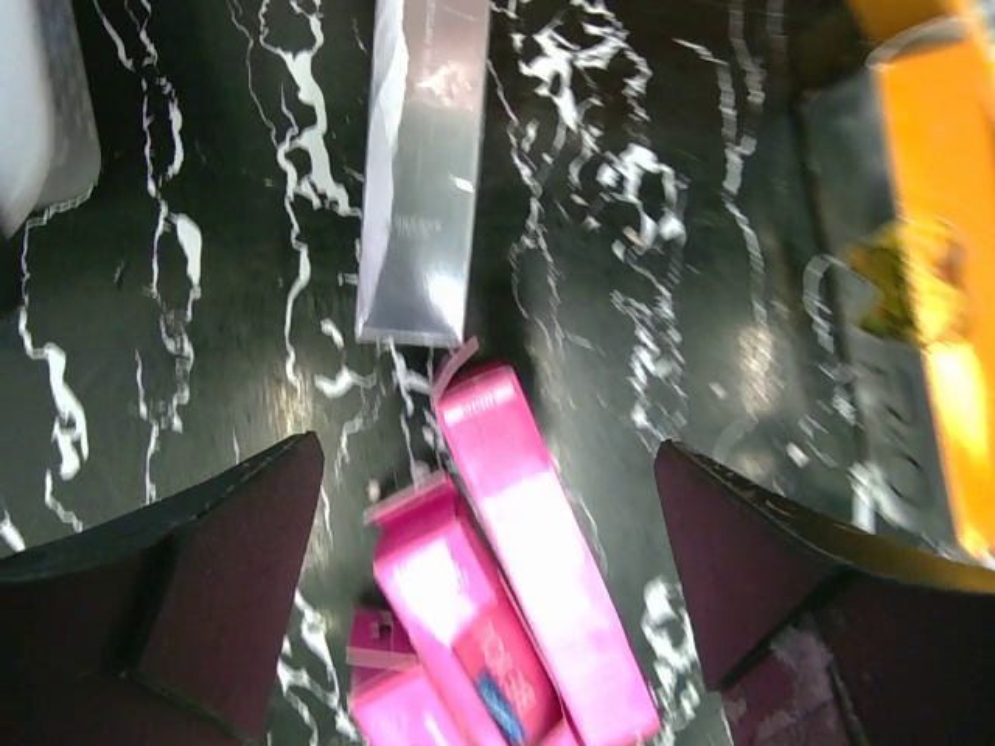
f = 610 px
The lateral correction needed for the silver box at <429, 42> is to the left.
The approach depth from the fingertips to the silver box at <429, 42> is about 12.5cm.
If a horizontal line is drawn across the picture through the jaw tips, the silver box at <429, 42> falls above it.
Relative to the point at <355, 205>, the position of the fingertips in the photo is lower.
